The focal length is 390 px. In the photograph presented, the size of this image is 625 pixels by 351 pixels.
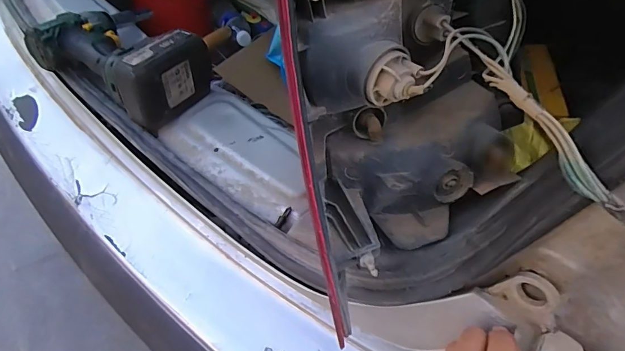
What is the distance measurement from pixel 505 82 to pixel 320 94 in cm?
11.2

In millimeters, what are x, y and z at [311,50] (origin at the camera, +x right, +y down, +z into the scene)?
(-2, -81, 255)

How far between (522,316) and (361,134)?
172 millimetres

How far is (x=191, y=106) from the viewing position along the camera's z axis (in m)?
0.46

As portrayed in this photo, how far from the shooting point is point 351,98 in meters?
0.28

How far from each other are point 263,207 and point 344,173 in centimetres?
11.2

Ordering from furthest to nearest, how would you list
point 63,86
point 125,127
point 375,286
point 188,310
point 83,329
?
point 83,329 → point 63,86 → point 125,127 → point 188,310 → point 375,286

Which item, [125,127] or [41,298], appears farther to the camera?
[41,298]

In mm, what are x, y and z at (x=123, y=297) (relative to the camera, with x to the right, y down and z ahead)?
(-201, 129, 401)

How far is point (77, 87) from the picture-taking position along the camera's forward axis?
19.66 inches

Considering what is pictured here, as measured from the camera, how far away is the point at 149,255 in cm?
40.3

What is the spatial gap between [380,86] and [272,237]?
182 millimetres

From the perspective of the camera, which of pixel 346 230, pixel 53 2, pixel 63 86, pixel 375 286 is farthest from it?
pixel 53 2

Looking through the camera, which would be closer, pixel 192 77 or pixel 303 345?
pixel 303 345

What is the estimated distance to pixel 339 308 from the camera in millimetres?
269

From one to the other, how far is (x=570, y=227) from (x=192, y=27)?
2.692 feet

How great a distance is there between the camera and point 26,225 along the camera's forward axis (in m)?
1.00

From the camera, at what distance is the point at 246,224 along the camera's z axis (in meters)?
0.38

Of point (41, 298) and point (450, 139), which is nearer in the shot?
point (450, 139)

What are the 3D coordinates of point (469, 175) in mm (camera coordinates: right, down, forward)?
(121, 0, 318)

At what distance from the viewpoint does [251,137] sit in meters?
0.45

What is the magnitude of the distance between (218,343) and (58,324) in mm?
730

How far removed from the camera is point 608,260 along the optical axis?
9.64 inches
